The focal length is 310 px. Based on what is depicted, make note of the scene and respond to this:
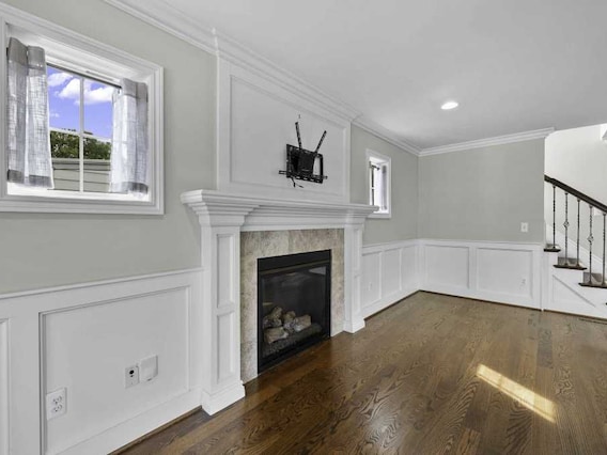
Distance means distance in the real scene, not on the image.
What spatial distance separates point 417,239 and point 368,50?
3.53 meters

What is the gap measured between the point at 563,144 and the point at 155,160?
595cm

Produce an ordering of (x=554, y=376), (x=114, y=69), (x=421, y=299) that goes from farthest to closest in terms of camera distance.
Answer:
(x=421, y=299)
(x=554, y=376)
(x=114, y=69)

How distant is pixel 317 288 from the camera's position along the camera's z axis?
120 inches

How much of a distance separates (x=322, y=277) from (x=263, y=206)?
1153 millimetres

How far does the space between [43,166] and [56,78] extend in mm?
478

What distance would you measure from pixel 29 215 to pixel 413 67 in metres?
2.64

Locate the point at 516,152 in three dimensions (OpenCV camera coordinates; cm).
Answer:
(290, -103, 426)

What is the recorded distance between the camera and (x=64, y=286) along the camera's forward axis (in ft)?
4.66

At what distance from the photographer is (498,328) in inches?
135

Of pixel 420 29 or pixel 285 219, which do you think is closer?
pixel 420 29

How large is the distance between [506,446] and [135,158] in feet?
8.32

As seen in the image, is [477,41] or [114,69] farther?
[477,41]

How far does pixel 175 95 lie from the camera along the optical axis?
184 centimetres

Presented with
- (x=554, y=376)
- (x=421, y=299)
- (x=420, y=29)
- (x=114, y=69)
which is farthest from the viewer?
(x=421, y=299)

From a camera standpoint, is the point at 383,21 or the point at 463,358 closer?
the point at 383,21

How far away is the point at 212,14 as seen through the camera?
1.80m

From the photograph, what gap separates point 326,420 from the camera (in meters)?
1.86

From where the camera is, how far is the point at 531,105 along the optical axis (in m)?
3.19

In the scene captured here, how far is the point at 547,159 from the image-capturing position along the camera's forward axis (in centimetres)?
508

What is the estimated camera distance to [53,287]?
1.39 metres

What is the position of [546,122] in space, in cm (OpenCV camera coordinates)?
(287, -125, 371)

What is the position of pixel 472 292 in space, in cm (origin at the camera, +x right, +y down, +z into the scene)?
(250, 96, 461)
